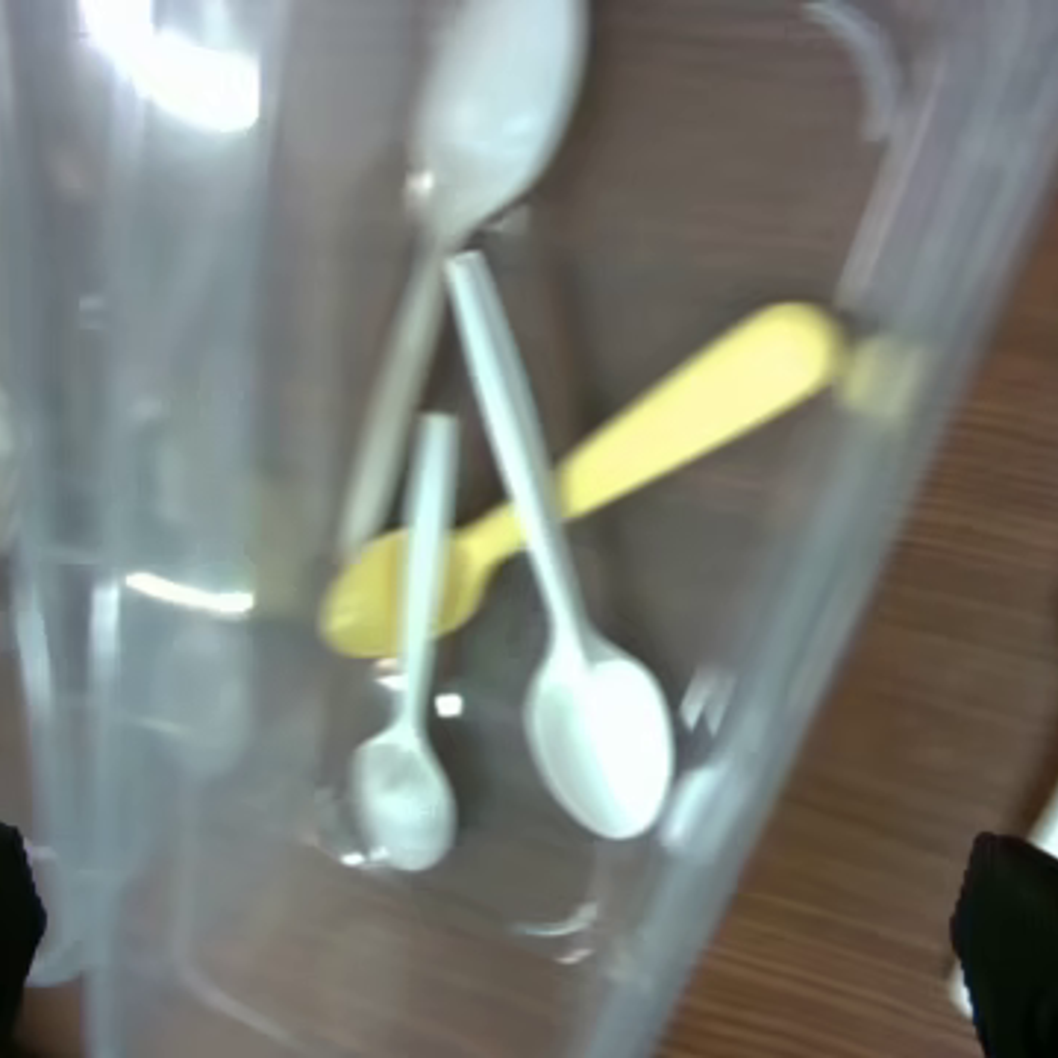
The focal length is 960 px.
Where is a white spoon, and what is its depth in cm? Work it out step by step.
Position in the image: (598, 718)
Edges: (481, 257), (626, 836)
Size in the image = √((626 − 481)² + (836 − 257)²) = 597 px
Real size ≈ 17.1 cm
Depth = focal length × real size / size in the image = 960 × 17.1 / 597 = 27.5 cm
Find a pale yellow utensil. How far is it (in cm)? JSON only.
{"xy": [759, 368], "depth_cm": 21.9}
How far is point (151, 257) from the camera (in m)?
0.275
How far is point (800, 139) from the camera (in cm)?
21.1
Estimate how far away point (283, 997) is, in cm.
37.8
